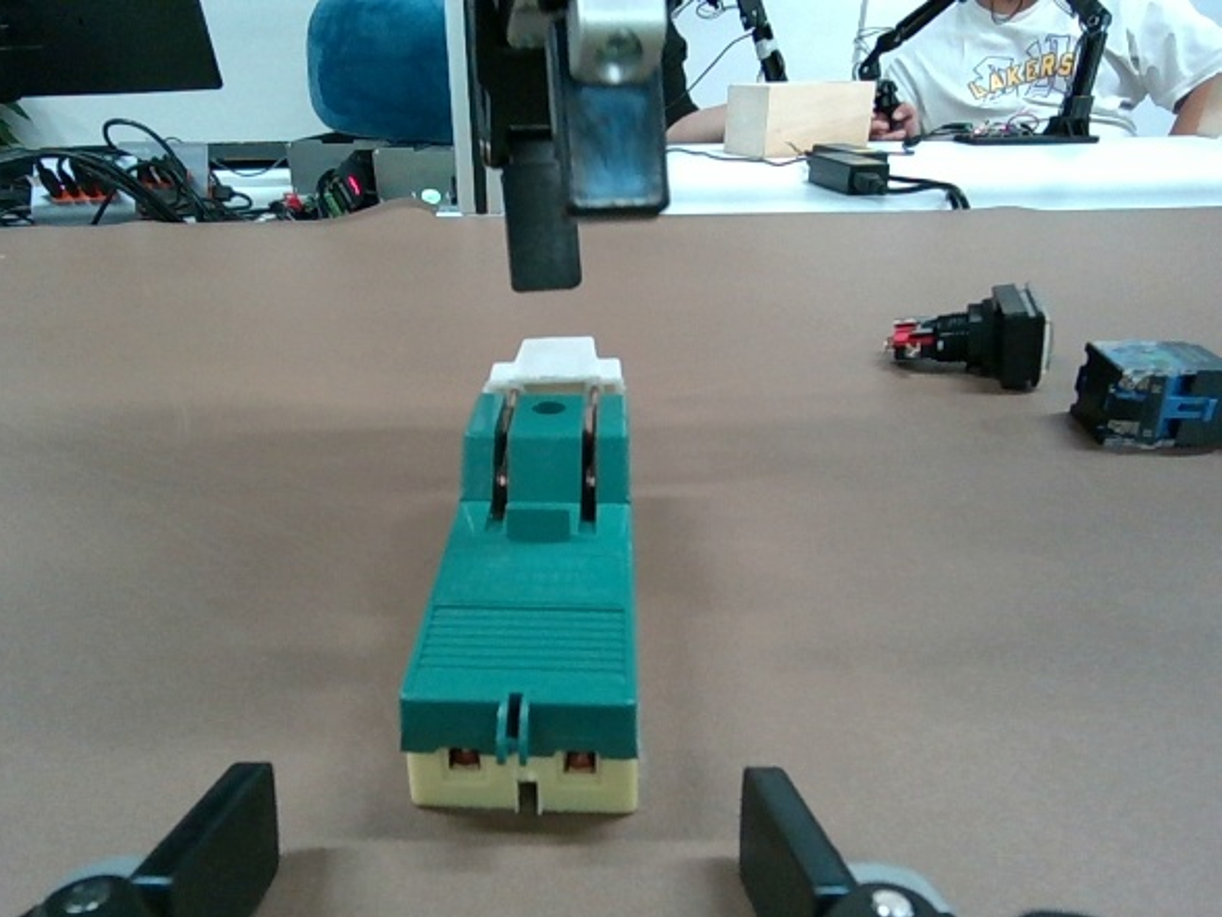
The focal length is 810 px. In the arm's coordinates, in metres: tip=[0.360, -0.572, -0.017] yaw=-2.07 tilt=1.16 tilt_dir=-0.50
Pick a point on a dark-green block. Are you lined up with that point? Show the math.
Dark-green block: at (526, 604)
Where the gripper would land if lowered straight down: (512, 812)
Offset right in the picture: about 0.004 m
Offset up in the picture: about 0.022 m
Picture right, in the arm's axes = (cos(yaw), sin(yaw)) = (cos(-2.07), sin(-2.07)) = (-0.479, -0.878)
Picture up, in the arm's axes = (-sin(yaw), cos(yaw)) = (0.878, -0.479)
Move = offset right * picture right + offset up * picture up = 0.004 * (-0.479, -0.878) + 0.022 * (0.878, -0.479) = (0.017, -0.014) m
Goal = tip + move = (0.360, -0.572) + (0.017, -0.014) = (0.377, -0.586) m
Distance to move = sqrt(0.017^2 + (-0.014)^2) = 0.022 m
Lined up (within 0.02 m)? 0.022 >= 0.02, so no
